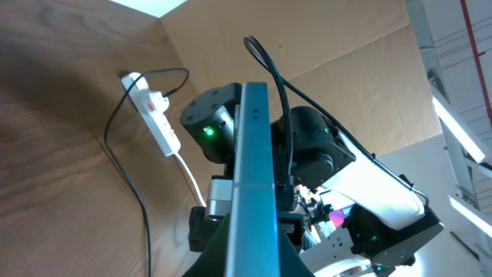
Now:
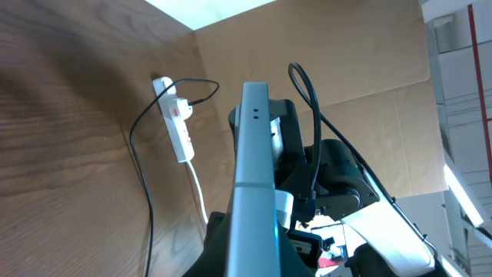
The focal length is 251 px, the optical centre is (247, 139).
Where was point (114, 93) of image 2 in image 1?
[79, 100]
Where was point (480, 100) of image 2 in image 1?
[469, 35]
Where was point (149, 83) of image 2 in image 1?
[118, 82]
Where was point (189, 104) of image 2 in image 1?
[164, 96]
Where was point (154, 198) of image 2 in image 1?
[145, 197]
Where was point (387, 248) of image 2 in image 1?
[375, 205]
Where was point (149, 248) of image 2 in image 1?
[148, 247]
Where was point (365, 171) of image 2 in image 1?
[340, 132]
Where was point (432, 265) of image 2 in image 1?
[422, 212]
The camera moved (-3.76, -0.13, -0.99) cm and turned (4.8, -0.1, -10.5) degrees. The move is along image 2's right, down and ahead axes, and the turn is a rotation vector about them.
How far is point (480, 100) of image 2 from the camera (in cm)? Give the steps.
In image 1: (469, 35)
Lens distortion: small
Corrected for the turn = (469, 35) rotated by (-4.8, 0.1, 10.5) degrees = (478, 99)
Shift in x = 478 - 480 = -2 px, too small to triangulate
Depth by eye ≈ 273.5 cm
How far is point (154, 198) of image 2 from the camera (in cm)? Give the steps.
In image 1: (145, 197)
Lens distortion: small
Corrected for the turn = (145, 197) rotated by (-4.8, 0.1, 10.5) degrees = (132, 199)
Shift in x = 132 - 154 = -22 px
Pixels from centre = 132 - 247 = -115 px
Depth = (focal length * move right - pixels from centre * move ahead) / shift = (251 * (-3.76) - (-115) * (-0.99)) / (-22) = (-943.76 - 113.85) / (-22) = -1057.61 / (-22) = 48.1 cm
